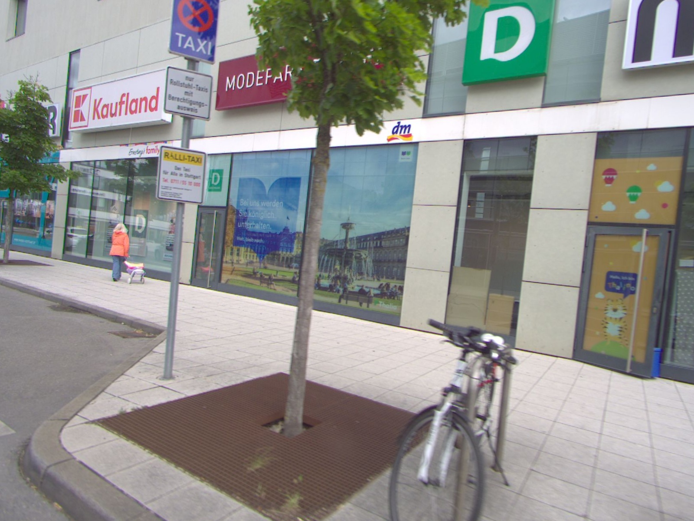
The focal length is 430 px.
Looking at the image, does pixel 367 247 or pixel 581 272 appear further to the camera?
pixel 367 247

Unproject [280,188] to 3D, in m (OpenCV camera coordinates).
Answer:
(-1.64, -1.72, 10.90)

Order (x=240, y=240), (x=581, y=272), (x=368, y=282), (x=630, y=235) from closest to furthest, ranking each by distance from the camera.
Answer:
(x=630, y=235), (x=581, y=272), (x=368, y=282), (x=240, y=240)

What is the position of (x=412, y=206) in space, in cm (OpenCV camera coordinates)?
(134, -105, 871)

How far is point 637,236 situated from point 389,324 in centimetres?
466

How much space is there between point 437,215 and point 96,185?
13552 mm

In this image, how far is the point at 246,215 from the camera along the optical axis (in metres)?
11.6

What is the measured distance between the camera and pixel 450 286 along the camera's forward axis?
8133 millimetres

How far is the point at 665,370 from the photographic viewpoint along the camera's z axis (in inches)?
236

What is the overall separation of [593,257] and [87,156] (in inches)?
673

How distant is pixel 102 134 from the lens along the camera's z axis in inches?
633

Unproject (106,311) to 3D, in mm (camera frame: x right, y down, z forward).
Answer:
(-4375, 903, 8112)

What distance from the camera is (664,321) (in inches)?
240

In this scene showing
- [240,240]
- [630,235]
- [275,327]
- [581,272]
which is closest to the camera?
[630,235]

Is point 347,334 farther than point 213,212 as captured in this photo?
No

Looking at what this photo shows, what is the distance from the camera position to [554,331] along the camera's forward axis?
6947mm

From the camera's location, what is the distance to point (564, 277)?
22.7 ft

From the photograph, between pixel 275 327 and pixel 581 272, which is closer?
pixel 581 272

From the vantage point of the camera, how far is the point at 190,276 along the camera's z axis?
1269cm

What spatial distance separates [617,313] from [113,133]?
16.2 m

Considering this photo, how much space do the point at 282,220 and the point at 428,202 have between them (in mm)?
3999

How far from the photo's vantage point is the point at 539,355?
702 centimetres

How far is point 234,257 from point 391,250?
4847mm
